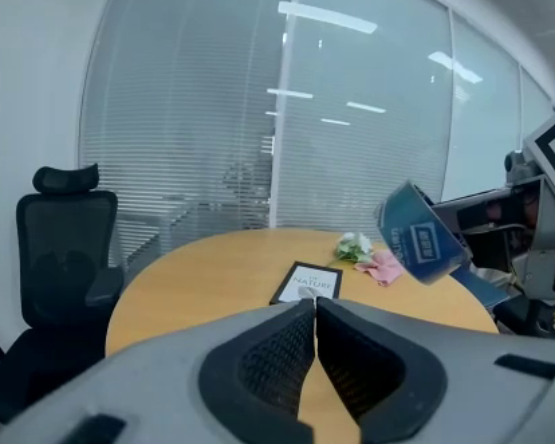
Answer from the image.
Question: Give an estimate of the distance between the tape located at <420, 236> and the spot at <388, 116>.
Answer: about 1047 mm

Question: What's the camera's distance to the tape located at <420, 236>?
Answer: about 130 mm

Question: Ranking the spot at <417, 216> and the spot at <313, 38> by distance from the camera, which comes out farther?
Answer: the spot at <313, 38>

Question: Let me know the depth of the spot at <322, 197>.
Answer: about 987 mm

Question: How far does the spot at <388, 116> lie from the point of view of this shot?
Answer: about 875 mm

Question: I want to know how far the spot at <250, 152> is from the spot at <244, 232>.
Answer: about 372 mm

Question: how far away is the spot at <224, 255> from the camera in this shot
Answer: about 688 mm

